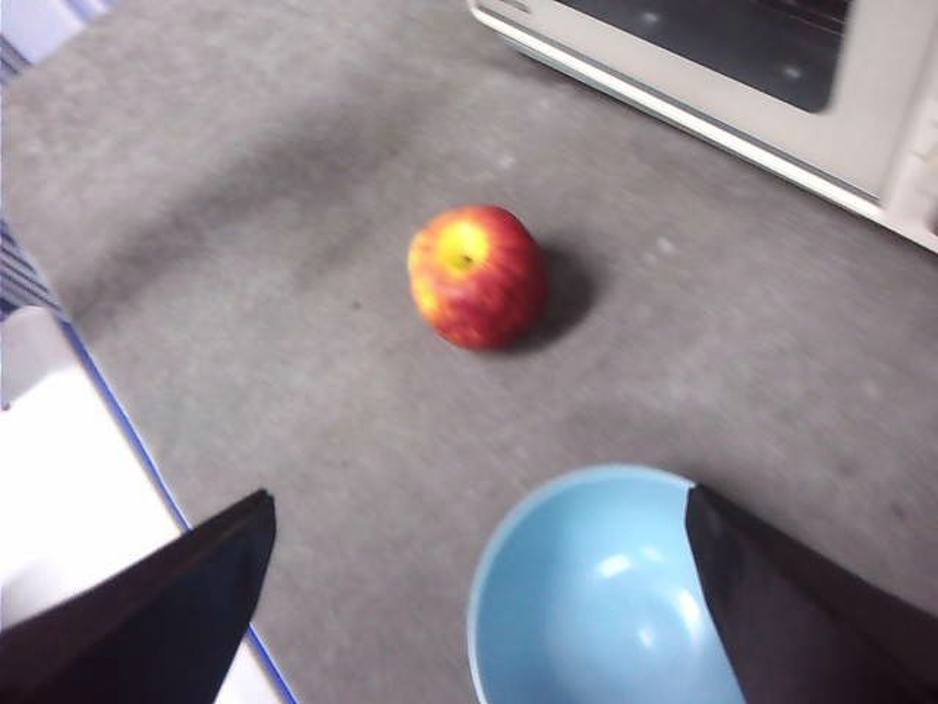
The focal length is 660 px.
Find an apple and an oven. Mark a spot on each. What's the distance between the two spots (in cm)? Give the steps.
Apple: at (477, 277), depth ≈ 32.6 cm
Oven: at (762, 75), depth ≈ 31.1 cm
Gap across the image ≈ 16.3 cm
Depth gap = 32.6 − 31.1 = 1.5 cm
Straight-line distance = √(gap across the image² + depth gap²) = √(16.3² + 1.5²) = 16.4 cm
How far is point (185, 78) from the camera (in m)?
0.574
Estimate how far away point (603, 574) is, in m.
0.293
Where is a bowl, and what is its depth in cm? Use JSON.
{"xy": [601, 588], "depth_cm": 29.3}
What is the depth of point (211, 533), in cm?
10.3
